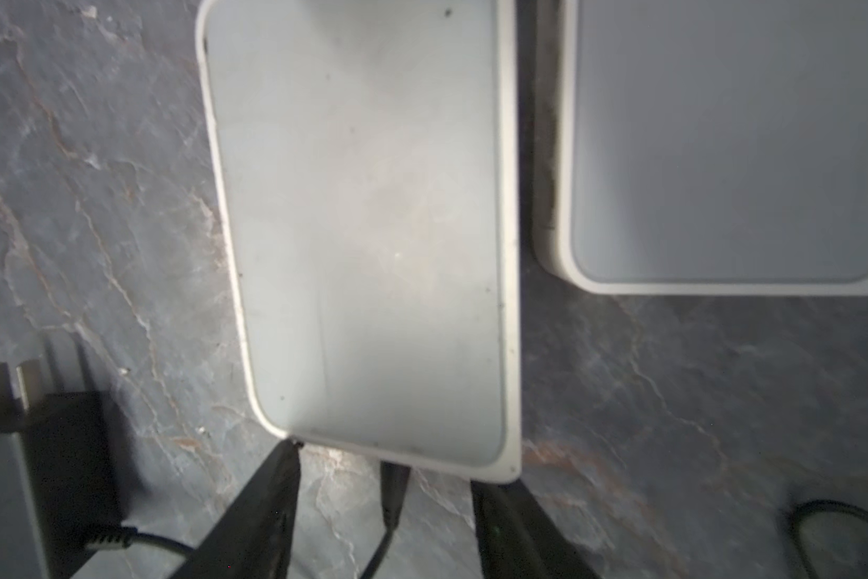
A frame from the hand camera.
Where is the black adapter located at [21, 478] left-right relative to the gripper fingers, and how far? Measure in meters.
Answer:
0.107 to the left
the 3d offset from hand to the black barrel plug located at [395, 486] in hand frame
Measure in meters.
Answer:
0.005 to the right / 0.022 down / 0.007 forward
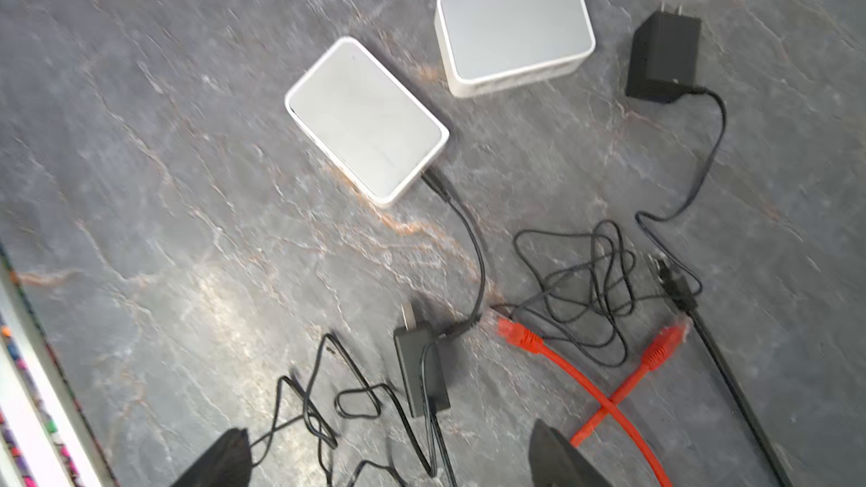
Where is the black plug located at [434, 185] left-right relative to the gripper fingers, and how far? Measure in meters.
Answer:
0.037 to the right
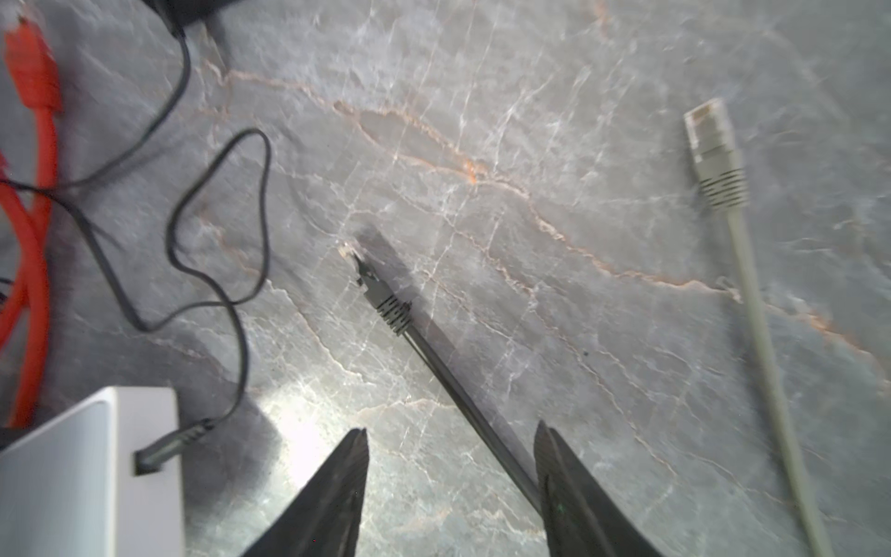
Where is the black patch lead located at [390, 309] left-right relative to the gripper fingers, and how far? Measure in meters.
Answer:
0.023 to the left
